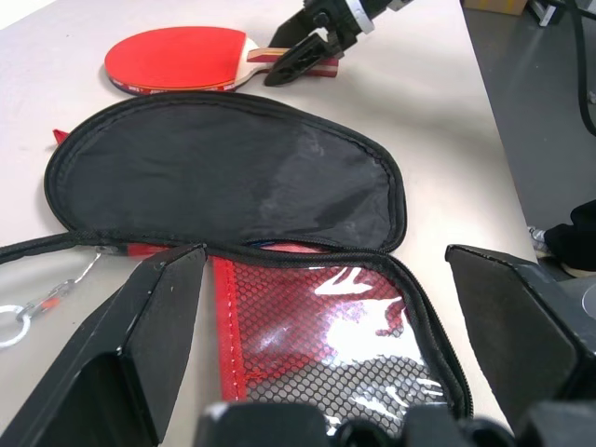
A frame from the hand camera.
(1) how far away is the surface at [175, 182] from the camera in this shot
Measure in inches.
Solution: Measured from the camera, the surface at [175, 182] is 10.7 in away.
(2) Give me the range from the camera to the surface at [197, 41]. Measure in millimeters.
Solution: Seen from the camera, the surface at [197, 41] lies at a depth of 433 mm.
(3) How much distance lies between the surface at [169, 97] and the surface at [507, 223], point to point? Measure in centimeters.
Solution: A straight line from the surface at [169, 97] to the surface at [507, 223] would be 30.2 cm long.
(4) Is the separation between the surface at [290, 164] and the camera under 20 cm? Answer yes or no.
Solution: no
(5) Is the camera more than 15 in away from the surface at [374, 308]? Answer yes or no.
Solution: no
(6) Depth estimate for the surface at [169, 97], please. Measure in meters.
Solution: The distance from the camera to the surface at [169, 97] is 0.336 m.
